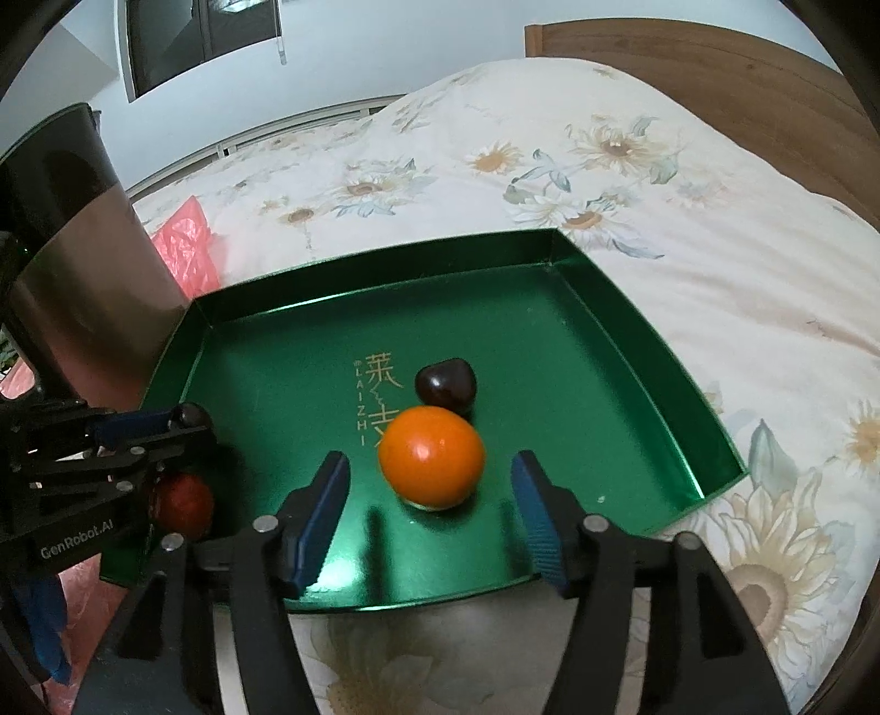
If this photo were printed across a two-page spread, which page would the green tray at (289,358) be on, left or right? left
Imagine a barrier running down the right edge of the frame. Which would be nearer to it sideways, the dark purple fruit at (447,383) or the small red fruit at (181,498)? the dark purple fruit
